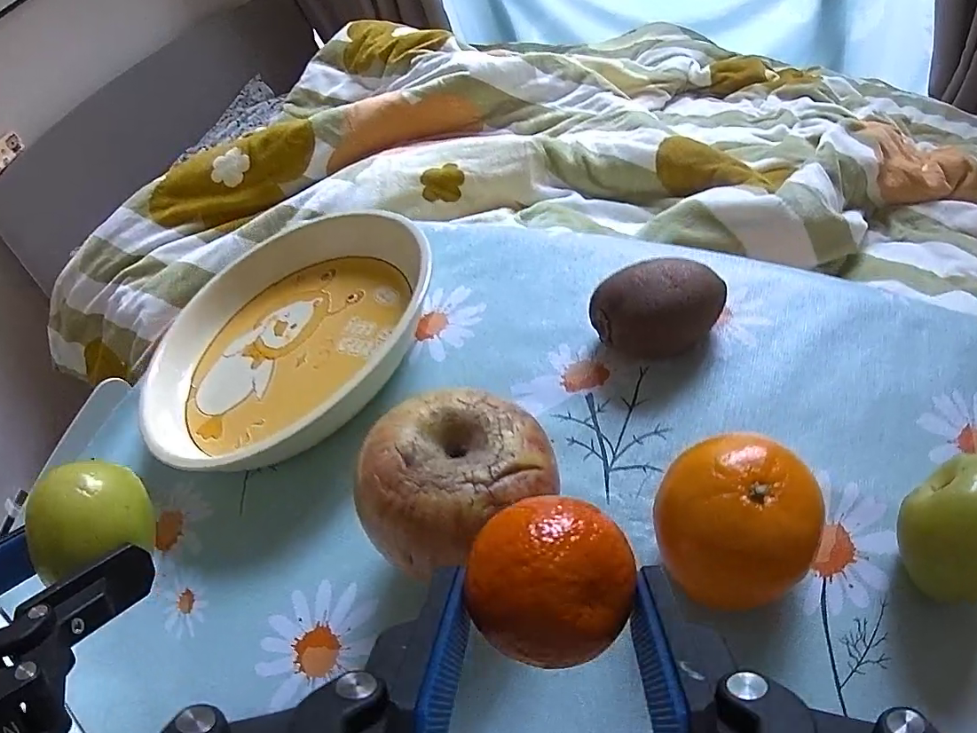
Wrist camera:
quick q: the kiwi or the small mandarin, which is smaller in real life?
The small mandarin.
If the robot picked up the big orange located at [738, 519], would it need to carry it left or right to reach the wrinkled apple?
Left.
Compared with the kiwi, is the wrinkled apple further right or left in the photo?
Left.
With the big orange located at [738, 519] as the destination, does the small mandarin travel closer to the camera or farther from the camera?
Farther.
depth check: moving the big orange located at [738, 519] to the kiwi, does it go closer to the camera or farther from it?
Farther.
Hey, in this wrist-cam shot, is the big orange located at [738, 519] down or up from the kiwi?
Down.
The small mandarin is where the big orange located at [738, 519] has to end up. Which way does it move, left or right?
Left.
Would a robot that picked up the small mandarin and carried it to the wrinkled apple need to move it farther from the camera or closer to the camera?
Farther.
